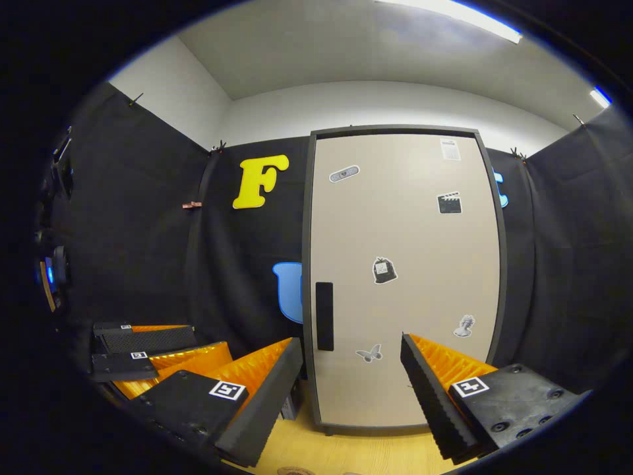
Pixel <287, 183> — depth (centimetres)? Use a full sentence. The distance between the lens and pixel <287, 183> is 93.9 centimetres.
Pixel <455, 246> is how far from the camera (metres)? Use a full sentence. The z-distance from the camera to pixel <455, 246> is 0.300 metres.
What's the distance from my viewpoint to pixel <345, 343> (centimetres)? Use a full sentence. The distance between the lens and pixel <345, 343> is 34.3 centimetres.
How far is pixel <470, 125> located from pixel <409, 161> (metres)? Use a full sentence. The distance of pixel <470, 125> from pixel <409, 161> is about 1.158 metres.
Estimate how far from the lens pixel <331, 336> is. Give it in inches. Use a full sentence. The distance between the lens and pixel <331, 336> is 13.0 inches.
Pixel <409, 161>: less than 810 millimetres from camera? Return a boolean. True
